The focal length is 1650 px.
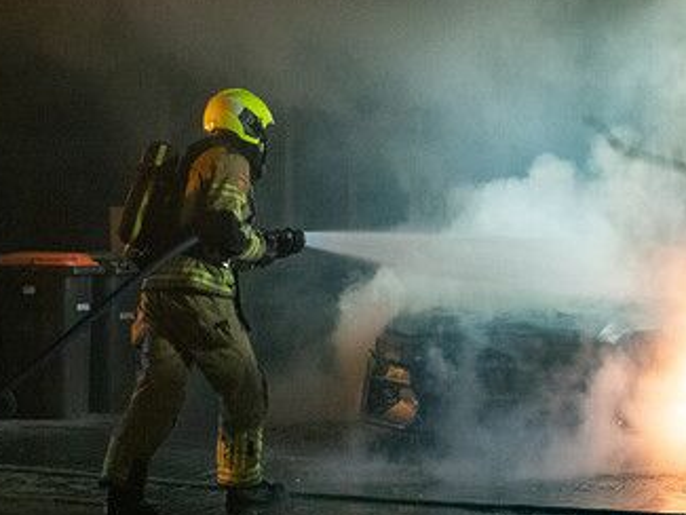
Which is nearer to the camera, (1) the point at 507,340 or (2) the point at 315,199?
(1) the point at 507,340

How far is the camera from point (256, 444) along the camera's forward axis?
7839mm

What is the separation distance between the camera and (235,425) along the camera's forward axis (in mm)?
7785

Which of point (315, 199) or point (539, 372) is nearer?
point (539, 372)

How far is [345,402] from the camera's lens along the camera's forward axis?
43.5 feet

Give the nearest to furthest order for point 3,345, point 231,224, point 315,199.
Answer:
1. point 231,224
2. point 3,345
3. point 315,199

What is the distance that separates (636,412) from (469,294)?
133 cm

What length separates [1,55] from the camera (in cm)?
1416

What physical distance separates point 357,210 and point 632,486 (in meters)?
6.05

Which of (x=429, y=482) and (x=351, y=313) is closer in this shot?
(x=429, y=482)

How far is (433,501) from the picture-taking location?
8.53 metres

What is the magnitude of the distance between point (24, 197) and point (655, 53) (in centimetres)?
576

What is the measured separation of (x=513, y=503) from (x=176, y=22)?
21.7 feet

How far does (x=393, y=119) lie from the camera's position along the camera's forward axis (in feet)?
48.5

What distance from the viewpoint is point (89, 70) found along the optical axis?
1434cm

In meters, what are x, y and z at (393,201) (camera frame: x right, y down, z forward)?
(0.45, -0.50, 14.77)

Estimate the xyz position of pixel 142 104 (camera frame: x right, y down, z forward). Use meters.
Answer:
(-1.73, -1.32, 14.30)

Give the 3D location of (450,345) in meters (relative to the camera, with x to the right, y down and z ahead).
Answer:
(0.67, 0.55, 10.31)

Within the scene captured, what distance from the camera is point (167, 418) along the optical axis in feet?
25.4

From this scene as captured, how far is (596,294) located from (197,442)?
2.95 m

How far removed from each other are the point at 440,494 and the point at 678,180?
6007 mm

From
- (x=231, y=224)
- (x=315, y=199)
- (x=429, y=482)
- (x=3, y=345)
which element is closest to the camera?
(x=231, y=224)

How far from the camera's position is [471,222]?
14.7 meters
